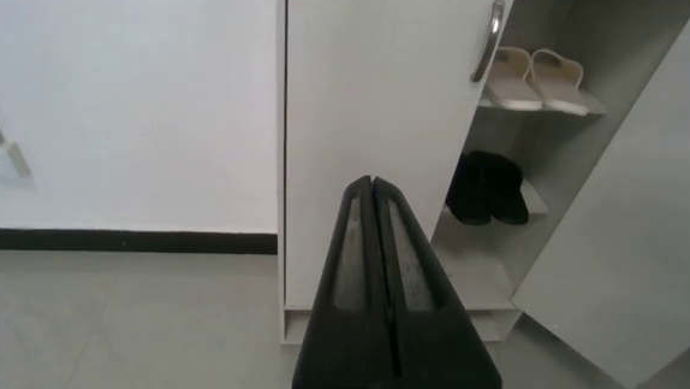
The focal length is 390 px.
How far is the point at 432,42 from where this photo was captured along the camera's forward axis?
1.578 ft

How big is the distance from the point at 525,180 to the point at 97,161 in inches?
38.18

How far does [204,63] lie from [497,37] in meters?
0.55

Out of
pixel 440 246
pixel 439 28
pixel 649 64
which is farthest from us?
pixel 440 246

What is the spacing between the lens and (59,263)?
0.99 m

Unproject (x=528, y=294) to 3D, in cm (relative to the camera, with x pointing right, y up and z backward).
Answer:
(39.9, -21.8, -84.4)

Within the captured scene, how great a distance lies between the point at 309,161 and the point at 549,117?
21.33 inches

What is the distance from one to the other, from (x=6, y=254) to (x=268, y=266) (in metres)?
0.68

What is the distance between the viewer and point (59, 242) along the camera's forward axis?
3.289 feet

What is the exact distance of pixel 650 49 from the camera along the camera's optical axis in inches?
22.66

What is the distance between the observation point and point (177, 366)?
0.84 meters

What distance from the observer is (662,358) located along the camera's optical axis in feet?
2.23

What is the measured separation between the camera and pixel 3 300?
91.0cm

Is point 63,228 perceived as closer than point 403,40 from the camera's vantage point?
No

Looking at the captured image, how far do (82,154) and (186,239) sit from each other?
0.32 metres

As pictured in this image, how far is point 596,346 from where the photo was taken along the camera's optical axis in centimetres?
76.9

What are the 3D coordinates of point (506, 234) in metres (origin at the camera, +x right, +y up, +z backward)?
(0.392, -0.097, -0.947)

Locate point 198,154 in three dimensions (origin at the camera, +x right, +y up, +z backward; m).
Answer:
(-0.336, 0.091, -0.894)

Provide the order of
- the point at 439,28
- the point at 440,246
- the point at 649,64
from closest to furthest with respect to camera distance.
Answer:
the point at 439,28 < the point at 649,64 < the point at 440,246

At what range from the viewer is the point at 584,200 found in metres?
0.69

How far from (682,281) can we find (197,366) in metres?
0.93

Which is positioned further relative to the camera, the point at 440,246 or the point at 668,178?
the point at 440,246

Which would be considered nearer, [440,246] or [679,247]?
[679,247]
